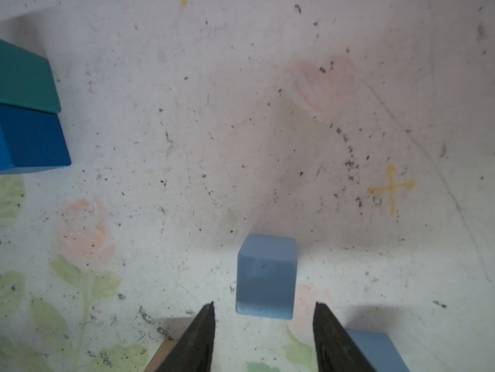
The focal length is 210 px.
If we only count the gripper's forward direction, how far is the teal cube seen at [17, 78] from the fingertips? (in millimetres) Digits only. 62
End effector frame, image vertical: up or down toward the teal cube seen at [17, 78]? up
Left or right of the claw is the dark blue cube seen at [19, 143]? left
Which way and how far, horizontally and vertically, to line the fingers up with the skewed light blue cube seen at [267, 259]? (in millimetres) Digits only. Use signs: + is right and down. (2, -16)
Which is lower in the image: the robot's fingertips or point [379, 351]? point [379, 351]
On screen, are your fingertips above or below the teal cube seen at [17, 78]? below
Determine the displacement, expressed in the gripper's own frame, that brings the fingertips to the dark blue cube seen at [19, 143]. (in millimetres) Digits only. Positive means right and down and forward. (-124, -62, 46)
